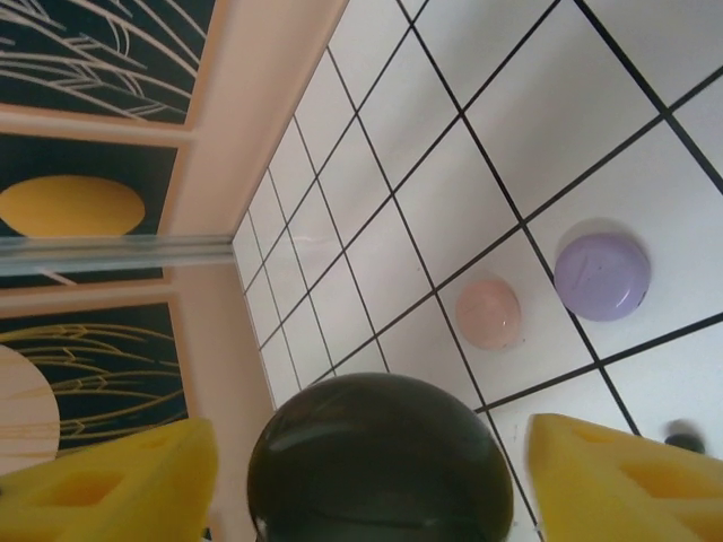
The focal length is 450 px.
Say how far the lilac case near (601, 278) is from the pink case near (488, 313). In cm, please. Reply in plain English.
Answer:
The distance of the lilac case near (601, 278) from the pink case near (488, 313) is about 8.4 cm.
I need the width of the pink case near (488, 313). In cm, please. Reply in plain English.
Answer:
The pink case near (488, 313) has a width of 4.6 cm.
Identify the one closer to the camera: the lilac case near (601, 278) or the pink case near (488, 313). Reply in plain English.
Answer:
Between the pink case near (488, 313) and the lilac case near (601, 278), the nearer to the camera turns out to be the lilac case.
